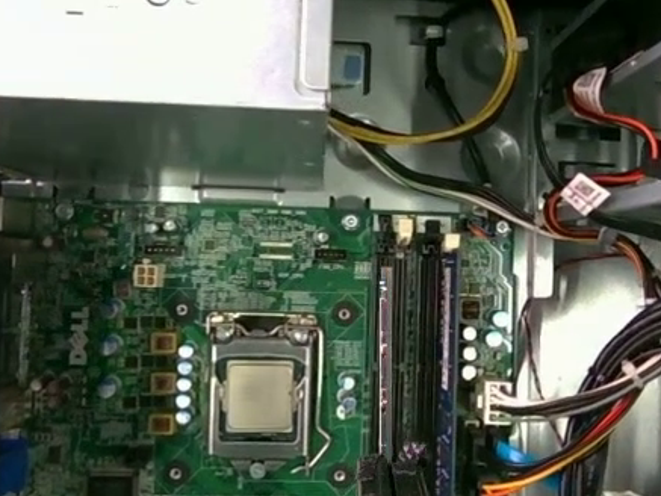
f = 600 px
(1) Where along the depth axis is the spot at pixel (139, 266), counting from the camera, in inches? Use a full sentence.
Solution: In this image, the depth of the spot at pixel (139, 266) is roughly 11.0 in.
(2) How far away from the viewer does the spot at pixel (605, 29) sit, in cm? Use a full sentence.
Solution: Relative to the camera, the spot at pixel (605, 29) sits at a depth of 23.7 cm.
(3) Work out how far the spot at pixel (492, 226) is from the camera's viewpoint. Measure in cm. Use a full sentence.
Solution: The spot at pixel (492, 226) appears at a camera distance of 28.1 cm.
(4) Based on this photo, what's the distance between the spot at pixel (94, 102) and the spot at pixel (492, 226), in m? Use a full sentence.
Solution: The distance of the spot at pixel (94, 102) from the spot at pixel (492, 226) is about 0.193 m.
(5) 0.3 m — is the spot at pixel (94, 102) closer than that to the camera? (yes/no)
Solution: yes
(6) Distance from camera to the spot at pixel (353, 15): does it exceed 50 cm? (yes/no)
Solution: no
